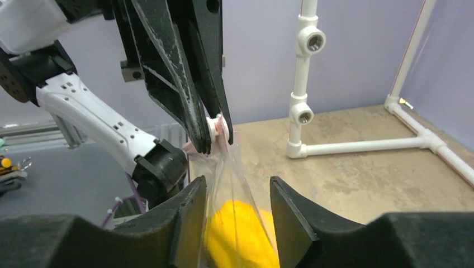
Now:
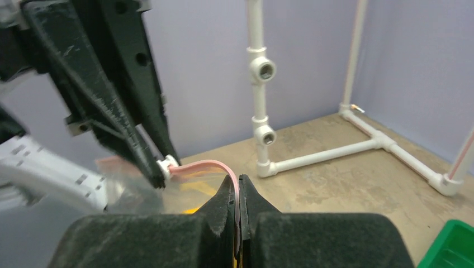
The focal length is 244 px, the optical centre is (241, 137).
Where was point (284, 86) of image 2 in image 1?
[329, 68]
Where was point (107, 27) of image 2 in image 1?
moved
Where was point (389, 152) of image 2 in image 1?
[436, 154]
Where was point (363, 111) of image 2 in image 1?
[411, 108]
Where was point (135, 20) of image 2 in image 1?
moved
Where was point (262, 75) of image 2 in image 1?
[310, 46]
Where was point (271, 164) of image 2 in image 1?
[302, 146]
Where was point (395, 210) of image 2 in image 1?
hidden
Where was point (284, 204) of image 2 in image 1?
[309, 187]
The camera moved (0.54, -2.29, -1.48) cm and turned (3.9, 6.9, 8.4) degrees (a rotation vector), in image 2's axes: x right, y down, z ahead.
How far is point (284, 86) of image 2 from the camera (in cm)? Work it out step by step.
Same point in image 1: (329, 68)
Lens distortion: small
With the camera's turn undone = (329, 68) rotated by (-3.9, -6.9, -8.4) degrees = (287, 78)
Parallax in y = 78 - 86 = -8 px, too small to triangulate
Estimated depth ≈ 75.7 cm
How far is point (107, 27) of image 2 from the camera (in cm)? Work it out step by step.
Same point in image 1: it moved, so can't triangulate
Estimated depth ≈ 14.9 cm
